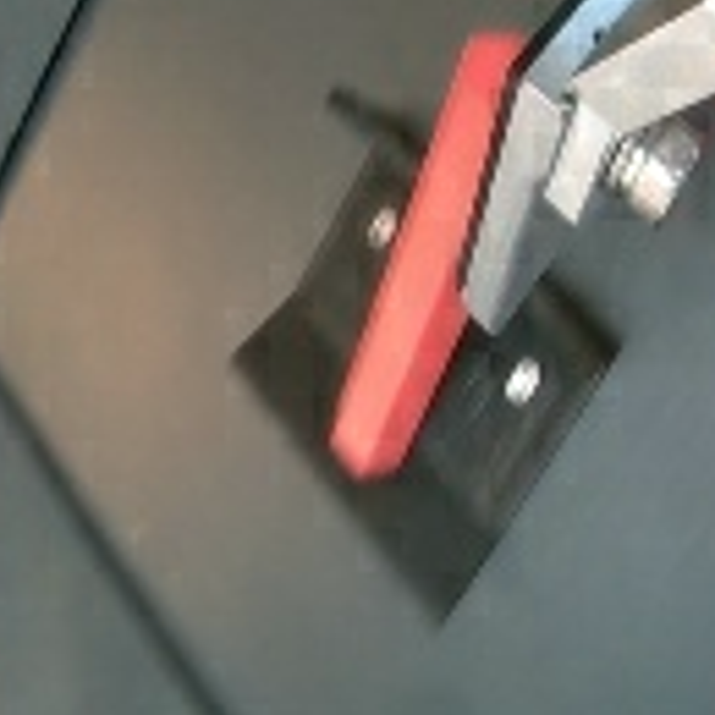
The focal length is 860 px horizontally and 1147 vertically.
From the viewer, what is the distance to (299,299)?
39.4 centimetres

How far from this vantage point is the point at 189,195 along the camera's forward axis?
41.8 centimetres

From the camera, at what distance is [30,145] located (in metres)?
0.452

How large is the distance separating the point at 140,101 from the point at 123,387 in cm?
11.1

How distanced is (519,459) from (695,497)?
0.065 meters

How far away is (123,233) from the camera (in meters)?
0.434

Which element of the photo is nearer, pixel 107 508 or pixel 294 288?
pixel 294 288

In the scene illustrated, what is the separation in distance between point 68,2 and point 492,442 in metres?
0.270

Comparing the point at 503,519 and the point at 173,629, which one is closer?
the point at 503,519

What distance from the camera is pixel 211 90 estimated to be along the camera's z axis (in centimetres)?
41.1

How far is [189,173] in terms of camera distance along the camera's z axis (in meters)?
0.418

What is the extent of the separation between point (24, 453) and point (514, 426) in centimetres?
25.7

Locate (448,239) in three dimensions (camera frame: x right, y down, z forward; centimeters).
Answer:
(2.9, -2.9, 28.0)

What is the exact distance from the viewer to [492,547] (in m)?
0.367

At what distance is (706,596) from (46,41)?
361 millimetres

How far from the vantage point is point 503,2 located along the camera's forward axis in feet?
1.186

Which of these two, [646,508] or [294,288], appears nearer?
[646,508]

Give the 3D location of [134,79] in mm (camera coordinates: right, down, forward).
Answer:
(-115, -107, 425)

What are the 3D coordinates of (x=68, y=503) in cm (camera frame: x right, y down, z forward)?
(-15.3, 5.8, 45.1)

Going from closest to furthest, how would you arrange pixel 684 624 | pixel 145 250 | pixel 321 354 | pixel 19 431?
pixel 684 624, pixel 321 354, pixel 145 250, pixel 19 431

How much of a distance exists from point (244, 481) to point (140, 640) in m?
0.081

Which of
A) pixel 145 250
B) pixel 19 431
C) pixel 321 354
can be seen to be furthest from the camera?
pixel 19 431

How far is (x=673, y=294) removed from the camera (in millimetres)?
347
